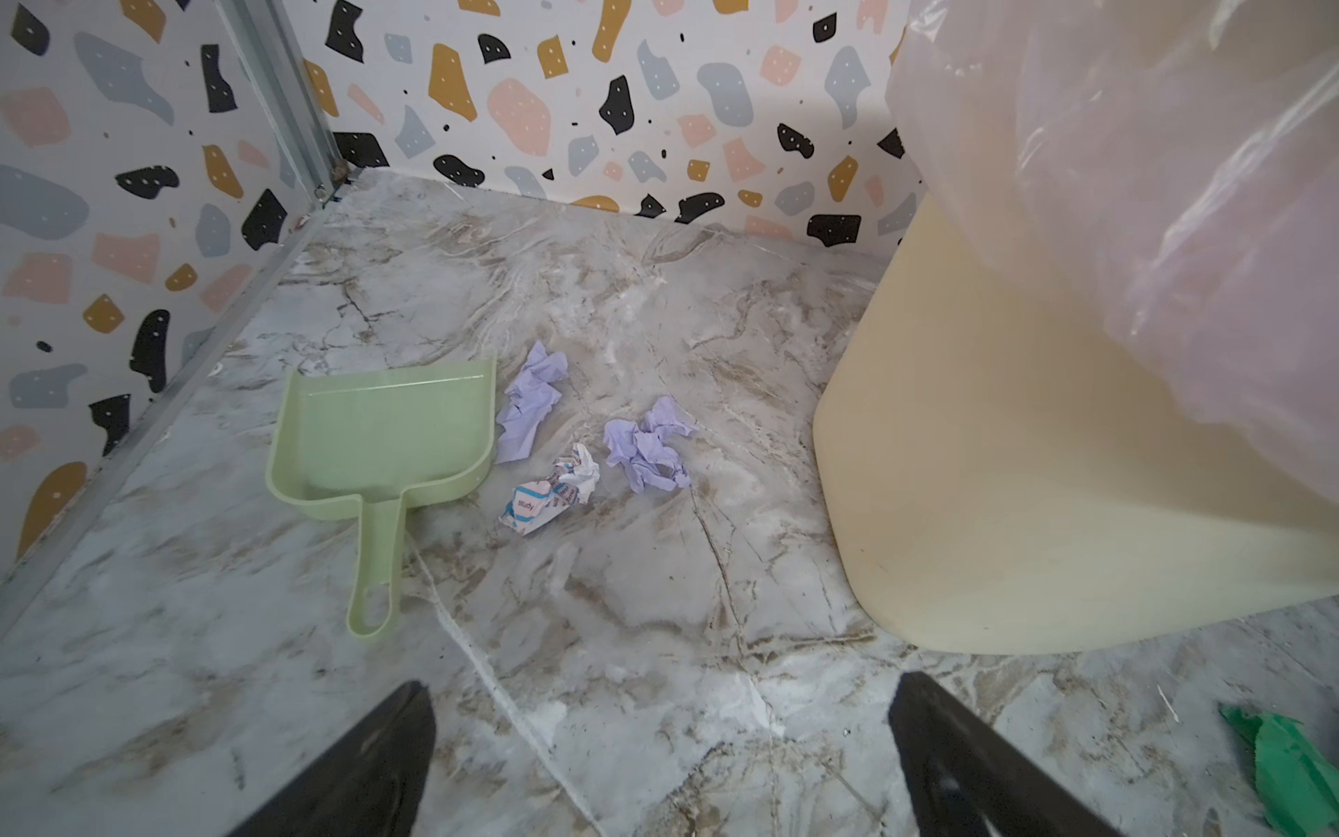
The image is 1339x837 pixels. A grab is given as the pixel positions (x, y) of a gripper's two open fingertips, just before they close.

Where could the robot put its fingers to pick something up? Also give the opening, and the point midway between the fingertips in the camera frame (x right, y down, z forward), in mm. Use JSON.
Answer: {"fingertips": [[301, 543], [342, 490]], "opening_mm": 33, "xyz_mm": [-190, 40, 265]}

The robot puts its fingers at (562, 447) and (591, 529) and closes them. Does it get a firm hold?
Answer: Yes

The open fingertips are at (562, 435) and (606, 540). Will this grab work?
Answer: Yes

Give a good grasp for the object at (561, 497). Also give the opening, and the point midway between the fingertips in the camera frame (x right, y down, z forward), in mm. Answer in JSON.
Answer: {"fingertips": [[543, 444], [600, 542]], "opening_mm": 75, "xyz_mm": [-57, 29, 294]}

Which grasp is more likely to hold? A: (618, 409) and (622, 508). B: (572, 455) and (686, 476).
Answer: A

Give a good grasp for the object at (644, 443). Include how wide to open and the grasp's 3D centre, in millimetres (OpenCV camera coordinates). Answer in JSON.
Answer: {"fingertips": [[589, 444], [700, 467]], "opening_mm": 75, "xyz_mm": [-10, 10, 314]}

